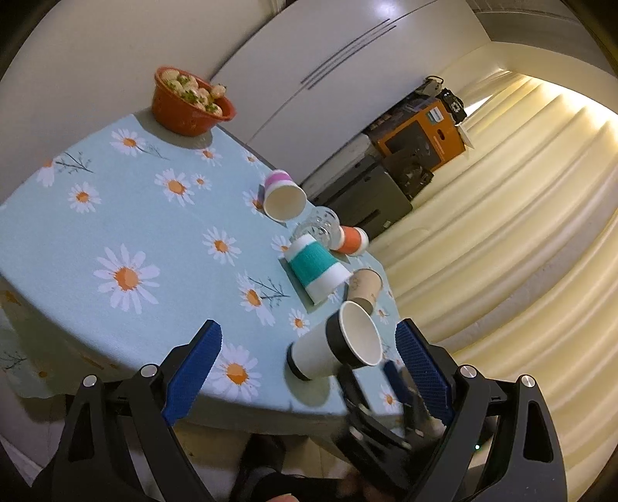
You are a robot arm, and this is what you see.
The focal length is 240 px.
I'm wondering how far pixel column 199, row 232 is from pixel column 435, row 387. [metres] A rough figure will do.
0.28
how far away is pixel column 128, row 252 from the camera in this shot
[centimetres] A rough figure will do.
18
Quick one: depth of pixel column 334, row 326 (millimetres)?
221
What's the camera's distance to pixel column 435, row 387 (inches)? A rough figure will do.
3
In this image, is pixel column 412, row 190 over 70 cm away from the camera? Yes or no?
Yes
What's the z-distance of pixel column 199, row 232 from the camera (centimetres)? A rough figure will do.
27
